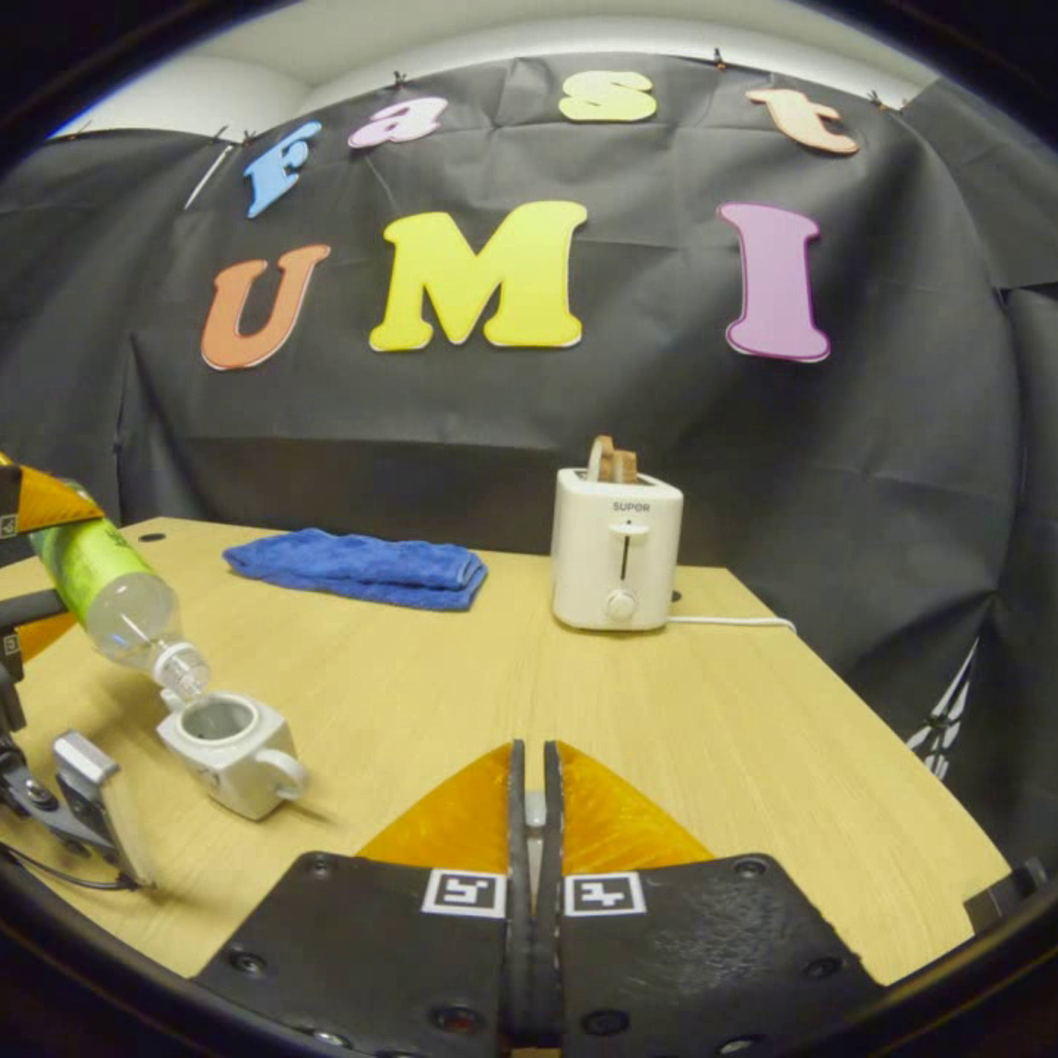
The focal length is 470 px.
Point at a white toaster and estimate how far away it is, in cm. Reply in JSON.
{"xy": [617, 547], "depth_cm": 45.4}
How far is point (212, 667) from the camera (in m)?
0.318
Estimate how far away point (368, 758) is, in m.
0.257
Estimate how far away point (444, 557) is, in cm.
60.3
